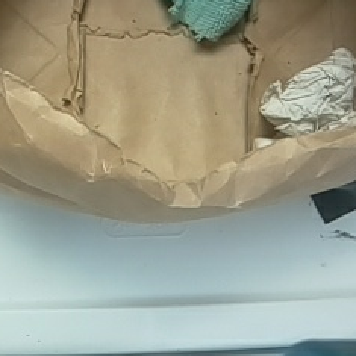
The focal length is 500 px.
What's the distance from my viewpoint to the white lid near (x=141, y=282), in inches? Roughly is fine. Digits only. 11
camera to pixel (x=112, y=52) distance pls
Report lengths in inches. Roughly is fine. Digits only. 12
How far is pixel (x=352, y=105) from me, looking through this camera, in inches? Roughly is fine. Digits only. 11
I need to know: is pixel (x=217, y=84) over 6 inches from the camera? Yes
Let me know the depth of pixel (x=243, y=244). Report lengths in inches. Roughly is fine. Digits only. 12
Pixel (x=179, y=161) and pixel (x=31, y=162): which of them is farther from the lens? pixel (x=179, y=161)
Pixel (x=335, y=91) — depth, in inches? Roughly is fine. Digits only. 11
